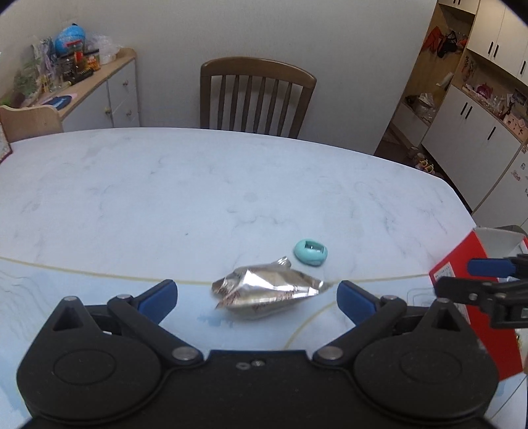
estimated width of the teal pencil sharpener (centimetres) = 4.0
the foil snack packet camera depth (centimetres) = 20.1
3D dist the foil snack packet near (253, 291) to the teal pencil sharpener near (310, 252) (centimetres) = 10.5
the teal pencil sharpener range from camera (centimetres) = 28.2
